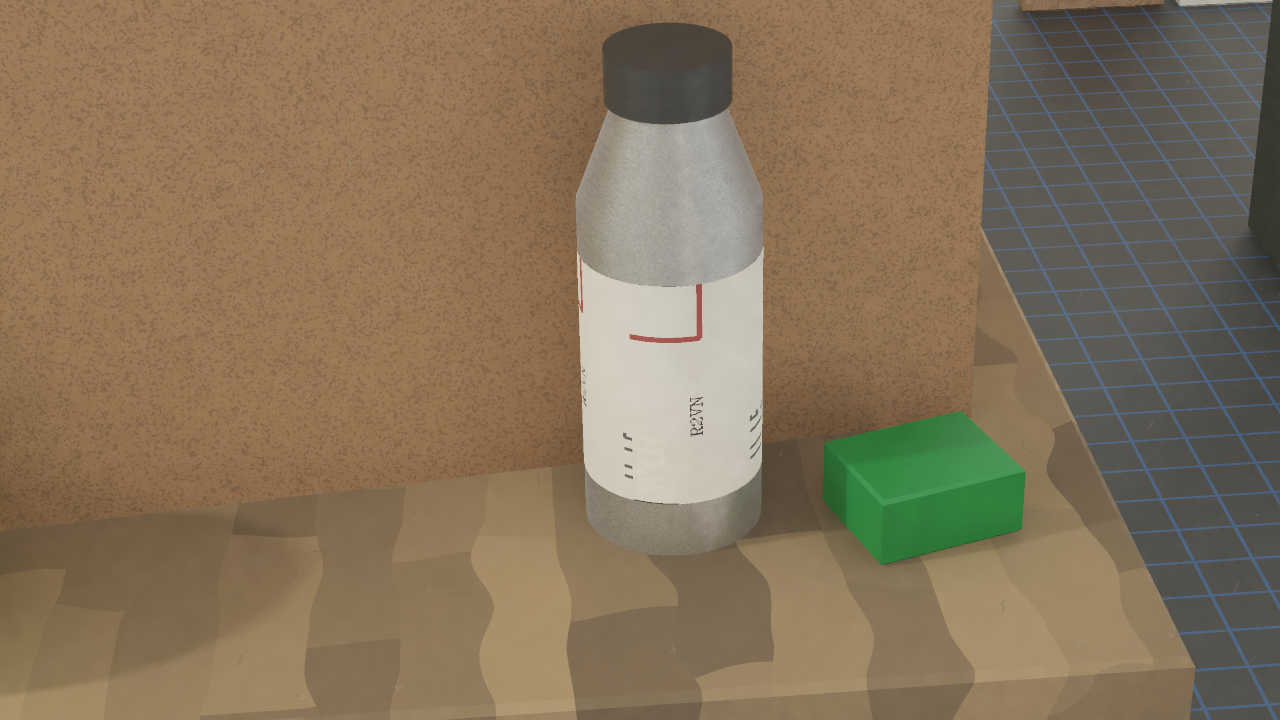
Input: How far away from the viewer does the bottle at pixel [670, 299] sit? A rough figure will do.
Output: 578 mm
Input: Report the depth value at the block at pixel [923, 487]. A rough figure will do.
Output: 603 mm
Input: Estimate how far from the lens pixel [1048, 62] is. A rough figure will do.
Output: 3362 mm
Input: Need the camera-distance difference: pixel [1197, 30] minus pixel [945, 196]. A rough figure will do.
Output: 2820 mm
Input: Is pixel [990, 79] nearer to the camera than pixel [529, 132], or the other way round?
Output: pixel [529, 132]
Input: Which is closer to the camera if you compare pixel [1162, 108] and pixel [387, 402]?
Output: pixel [387, 402]
